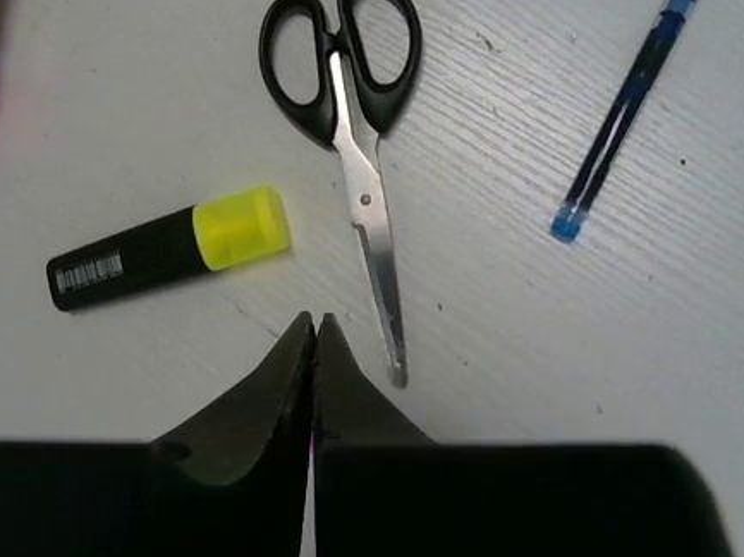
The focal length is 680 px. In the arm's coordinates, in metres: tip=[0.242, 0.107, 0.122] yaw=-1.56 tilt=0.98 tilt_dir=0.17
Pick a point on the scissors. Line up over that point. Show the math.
Scissors: at (353, 110)
Going straight down, the gripper lands at: (393, 319)
Error right in the picture ≈ -0.016 m
Error up in the picture ≈ 0.080 m
Picture right, in the arm's axes = (cos(yaw), sin(yaw)) = (cos(-1.56), sin(-1.56)) = (0.011, -1.000)
Picture up, in the arm's axes = (-sin(yaw), cos(yaw)) = (1.000, 0.011)
Move = error right * picture right + error up * picture up = -0.016 * (0.011, -1.000) + 0.080 * (1.000, 0.011) = (0.080, 0.017) m
Goal = tip + move = (0.242, 0.107) + (0.080, 0.017) = (0.322, 0.124) m
Length of the move = sqrt(0.080^2 + 0.017^2) = 0.082 m
Already lined up (within 0.02 m)? 0.082 >= 0.02, so no
